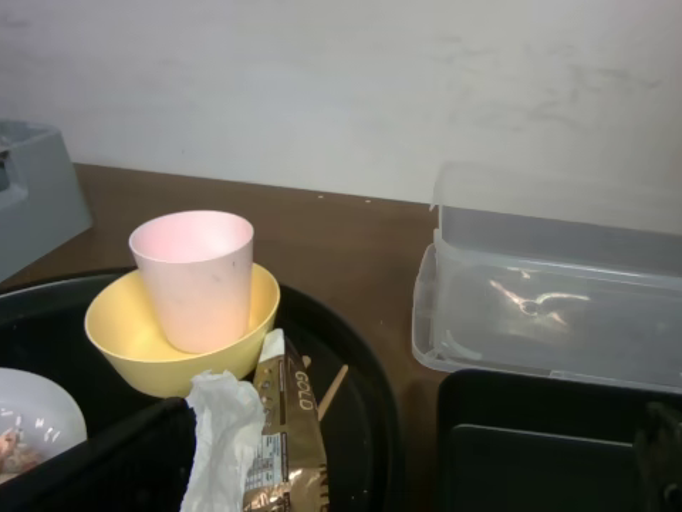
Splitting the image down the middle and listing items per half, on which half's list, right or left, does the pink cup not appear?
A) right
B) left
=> A) right
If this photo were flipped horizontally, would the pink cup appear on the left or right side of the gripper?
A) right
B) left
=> A) right
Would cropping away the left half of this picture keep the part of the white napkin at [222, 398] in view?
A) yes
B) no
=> B) no
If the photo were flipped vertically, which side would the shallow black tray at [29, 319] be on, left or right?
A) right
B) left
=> B) left
